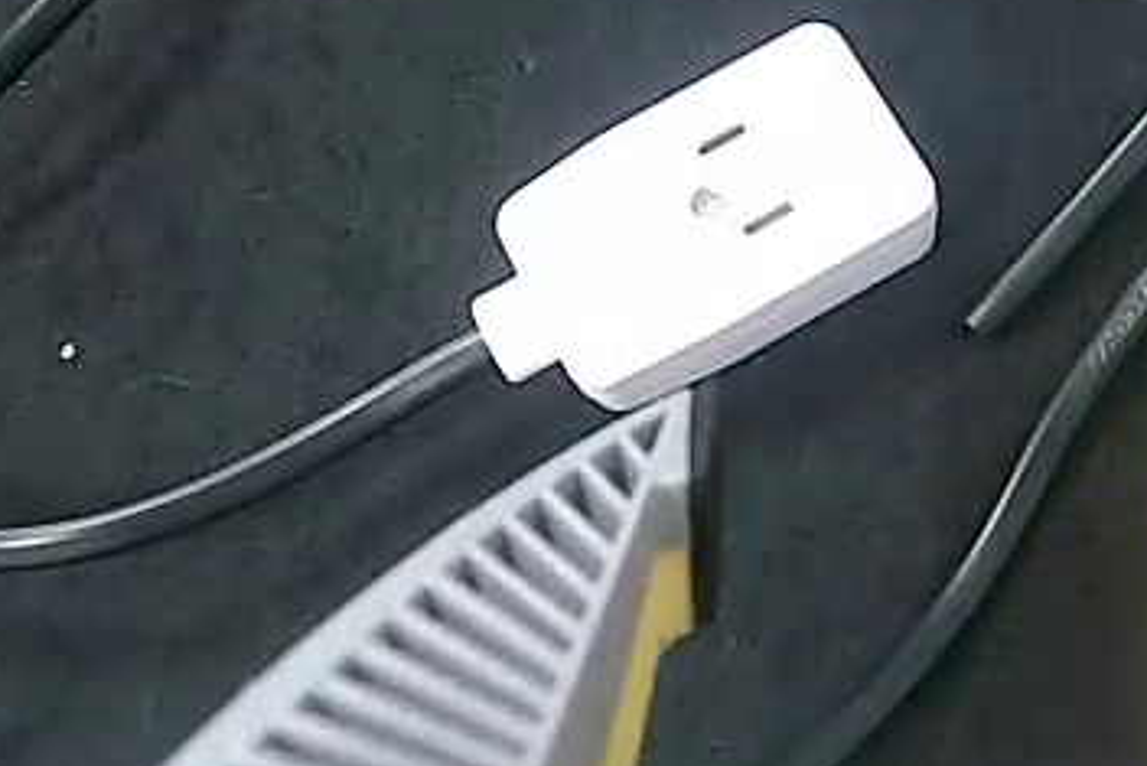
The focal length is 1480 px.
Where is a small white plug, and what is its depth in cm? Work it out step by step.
Location: (767, 193)
Endpoints: (490, 347), (898, 121)
Apparent size = √((898 − 490)² + (347 − 121)²) = 466 px
Actual size ≈ 5.6 cm
Distance from the camera = focal length × actual size / apparent size = 1480 × 5.6 / 466 = 17.8 cm
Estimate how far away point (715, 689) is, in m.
0.178
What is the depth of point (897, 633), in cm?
17.7
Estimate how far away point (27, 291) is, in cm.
20.6
